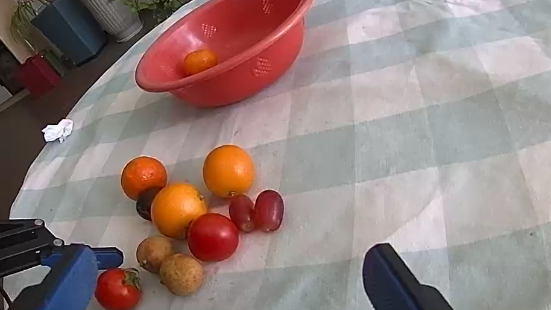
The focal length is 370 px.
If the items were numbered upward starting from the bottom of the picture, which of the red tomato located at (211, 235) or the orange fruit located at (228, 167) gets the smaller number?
the red tomato
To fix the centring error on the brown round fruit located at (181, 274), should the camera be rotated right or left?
left
